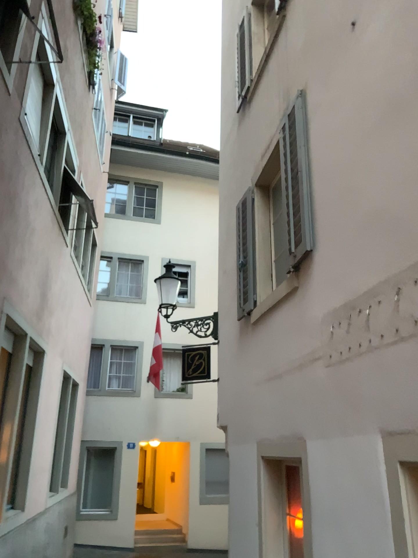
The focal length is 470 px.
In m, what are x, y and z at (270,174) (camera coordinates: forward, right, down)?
(4.97, 0.66, -1.05)

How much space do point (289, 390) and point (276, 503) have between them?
1.34 meters

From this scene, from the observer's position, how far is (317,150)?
3703mm

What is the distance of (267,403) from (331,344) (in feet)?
4.76

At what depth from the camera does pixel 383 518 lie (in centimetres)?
246

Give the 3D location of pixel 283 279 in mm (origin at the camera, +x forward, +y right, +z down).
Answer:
(4297, 690, 54)

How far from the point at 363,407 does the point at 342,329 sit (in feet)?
1.78

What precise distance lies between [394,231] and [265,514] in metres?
3.16

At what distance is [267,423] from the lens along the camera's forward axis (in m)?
4.34

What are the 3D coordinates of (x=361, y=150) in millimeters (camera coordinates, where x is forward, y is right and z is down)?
(2990, 983, -786)

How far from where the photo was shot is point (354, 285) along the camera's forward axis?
2959 millimetres

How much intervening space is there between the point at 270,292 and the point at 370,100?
2.32m

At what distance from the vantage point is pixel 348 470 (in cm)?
280

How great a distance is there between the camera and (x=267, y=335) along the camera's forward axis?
4652mm

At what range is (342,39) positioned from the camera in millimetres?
3463

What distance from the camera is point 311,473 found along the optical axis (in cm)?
331

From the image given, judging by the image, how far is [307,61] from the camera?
4.12 meters
